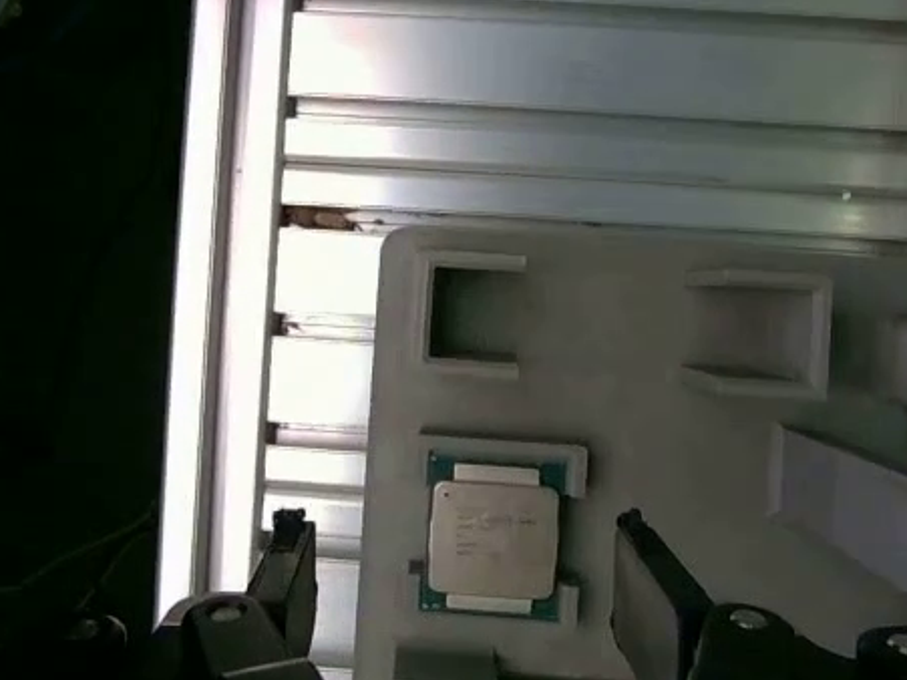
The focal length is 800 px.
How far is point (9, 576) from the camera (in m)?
1.131
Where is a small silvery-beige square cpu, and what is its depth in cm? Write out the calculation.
Pixel: (495, 534)
Edges: (428, 537), (557, 544)
Size in the image = √((557 - 428)² + (544 - 537)²) = 129 px
Real size ≈ 4.3 cm
Distance from the camera = focal length × real size / size in the image = 800 × 4.3 / 129 = 26.7 cm
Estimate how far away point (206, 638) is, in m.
0.096
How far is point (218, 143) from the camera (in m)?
0.293
